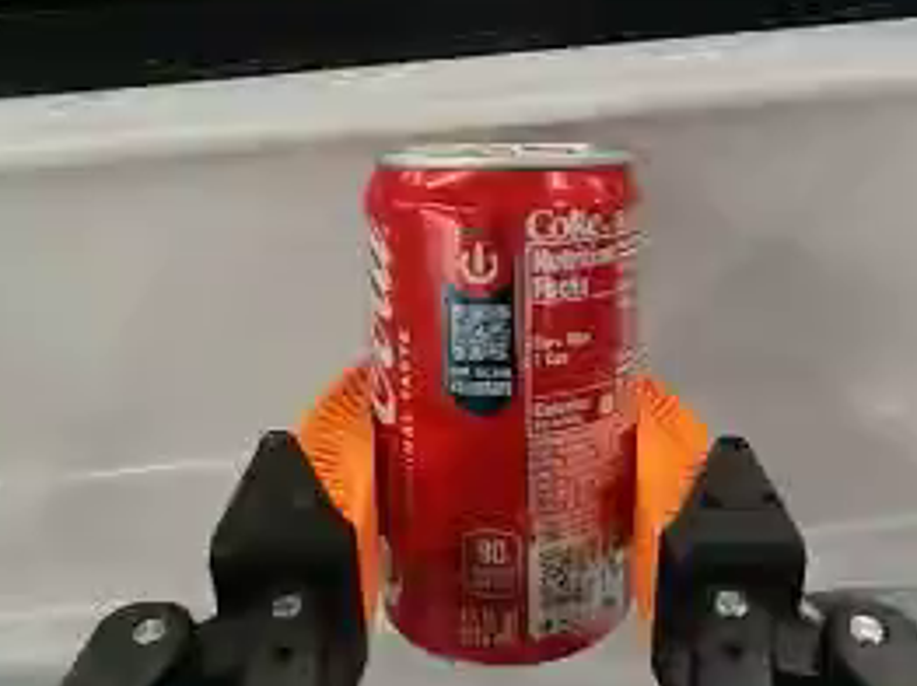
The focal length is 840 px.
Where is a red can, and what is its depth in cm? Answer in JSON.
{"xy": [502, 246], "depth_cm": 15.5}
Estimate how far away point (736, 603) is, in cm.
13.1
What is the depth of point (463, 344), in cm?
15.8
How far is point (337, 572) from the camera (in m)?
0.13
